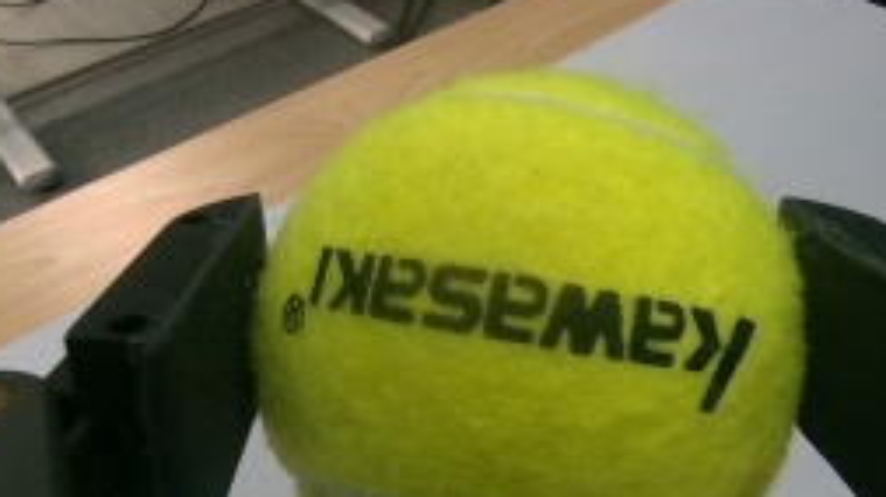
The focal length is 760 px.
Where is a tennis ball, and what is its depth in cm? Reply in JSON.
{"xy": [527, 323], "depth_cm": 8.1}
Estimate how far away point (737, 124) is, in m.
0.413
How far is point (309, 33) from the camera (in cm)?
179.9
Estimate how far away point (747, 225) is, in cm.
8.9
